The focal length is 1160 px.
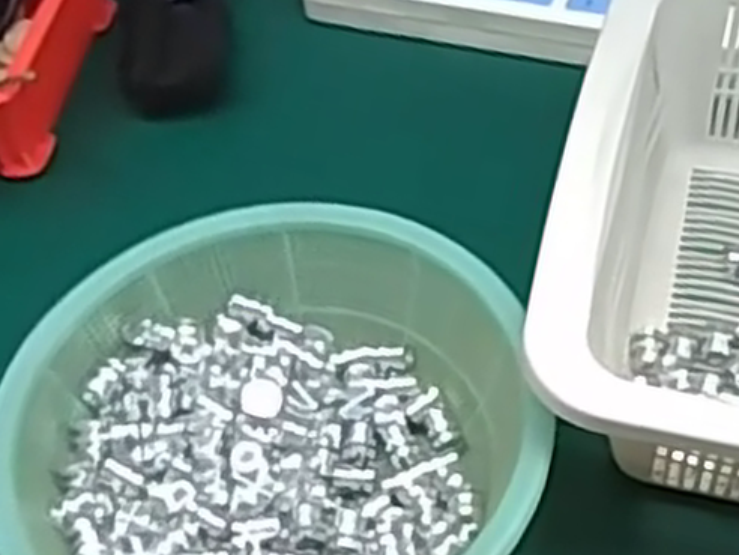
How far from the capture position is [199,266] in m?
0.468

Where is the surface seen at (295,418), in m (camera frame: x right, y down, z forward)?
(-0.028, 0.054, 0.445)

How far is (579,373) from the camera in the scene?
0.374 metres

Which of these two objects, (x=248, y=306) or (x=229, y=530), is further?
(x=248, y=306)

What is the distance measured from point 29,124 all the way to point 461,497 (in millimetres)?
300

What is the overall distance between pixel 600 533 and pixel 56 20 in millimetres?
364

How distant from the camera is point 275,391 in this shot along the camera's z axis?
1.481 ft

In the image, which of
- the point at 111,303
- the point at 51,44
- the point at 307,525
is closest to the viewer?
the point at 307,525

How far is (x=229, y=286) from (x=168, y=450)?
73mm

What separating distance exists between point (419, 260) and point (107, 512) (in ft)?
0.484

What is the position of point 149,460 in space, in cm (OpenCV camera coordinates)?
(-8.0, 6.7, 43.3)

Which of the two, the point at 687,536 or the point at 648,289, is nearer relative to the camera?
the point at 687,536

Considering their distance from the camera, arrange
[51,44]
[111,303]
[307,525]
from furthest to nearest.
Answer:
[51,44]
[111,303]
[307,525]

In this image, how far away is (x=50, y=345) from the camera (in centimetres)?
43.5

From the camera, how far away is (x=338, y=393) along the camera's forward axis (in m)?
0.460

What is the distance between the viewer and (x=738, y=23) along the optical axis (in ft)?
1.831

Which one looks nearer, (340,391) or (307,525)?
(307,525)

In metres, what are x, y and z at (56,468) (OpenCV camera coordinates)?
(-0.111, 0.069, 0.428)

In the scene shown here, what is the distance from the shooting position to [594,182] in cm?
42.1

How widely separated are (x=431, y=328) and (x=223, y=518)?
0.109 metres

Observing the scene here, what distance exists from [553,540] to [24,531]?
18.9 centimetres

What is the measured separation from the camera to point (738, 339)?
0.454m

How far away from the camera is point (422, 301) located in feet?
1.511
